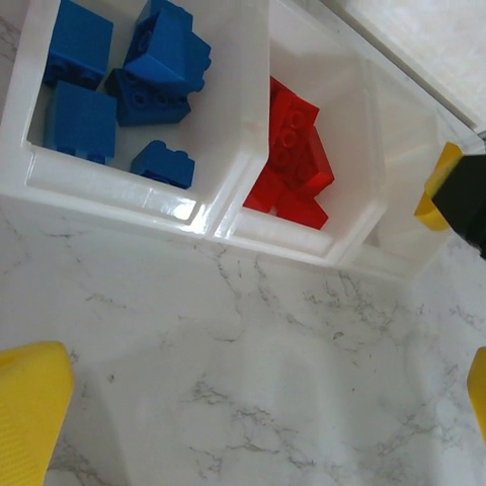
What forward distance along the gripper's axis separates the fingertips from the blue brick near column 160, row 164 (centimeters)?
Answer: 16.6 centimeters or so.
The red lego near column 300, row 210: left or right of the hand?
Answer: Pretty sure it's right.
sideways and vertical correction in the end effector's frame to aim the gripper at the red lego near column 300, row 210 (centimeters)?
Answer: Shift 2.2 centimeters right and 6.1 centimeters down.
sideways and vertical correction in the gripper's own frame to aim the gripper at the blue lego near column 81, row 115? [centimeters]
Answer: Shift 10.6 centimeters left and 2.6 centimeters up.
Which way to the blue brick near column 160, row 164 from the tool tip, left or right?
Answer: Left, no doubt.
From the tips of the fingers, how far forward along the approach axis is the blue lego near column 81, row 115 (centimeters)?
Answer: Looks like 15.3 centimeters.
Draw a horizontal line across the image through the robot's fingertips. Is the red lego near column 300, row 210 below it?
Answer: No.
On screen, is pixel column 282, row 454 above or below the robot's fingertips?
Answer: In the image, pixel column 282, row 454 is below the robot's fingertips.
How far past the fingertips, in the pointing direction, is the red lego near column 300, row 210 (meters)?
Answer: About 0.219 meters, forward only.
